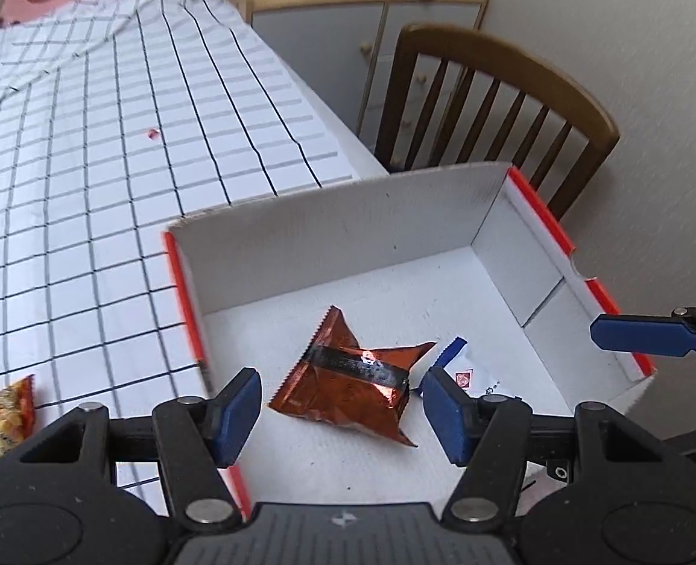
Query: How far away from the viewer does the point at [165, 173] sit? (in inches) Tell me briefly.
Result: Along the camera's viewing axis, the point at [165, 173] is 17.1 in out.
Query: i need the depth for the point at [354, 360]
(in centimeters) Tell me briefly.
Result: The point at [354, 360] is at a depth of 29.7 cm.
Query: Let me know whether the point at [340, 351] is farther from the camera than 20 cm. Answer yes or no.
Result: yes
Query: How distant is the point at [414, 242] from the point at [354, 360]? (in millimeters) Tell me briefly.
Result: Measured point to point, the point at [354, 360] and the point at [414, 242] are 139 mm apart.
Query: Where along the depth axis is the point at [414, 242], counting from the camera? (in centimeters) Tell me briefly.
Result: The estimated depth of the point at [414, 242] from the camera is 39.1 cm.
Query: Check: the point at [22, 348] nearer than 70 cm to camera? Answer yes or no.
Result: yes
